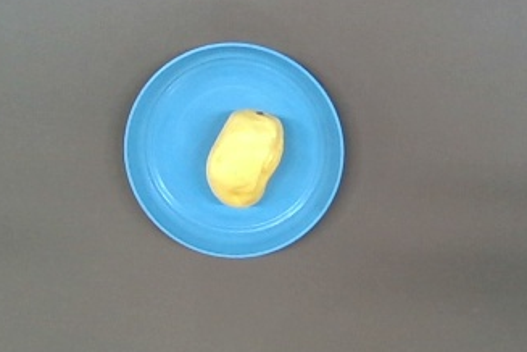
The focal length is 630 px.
Question: Would making a life-size cutout of the light-blue plate located at <182, 107> as large as the yellow potato really is require scaling it up?
1) yes 2) no
Answer: 2

Question: Suppose a gap were cut just big enough for the yellow potato to drop through. Could the light-blue plate located at <182, 107> be dropped through it?
1) no 2) yes
Answer: 1

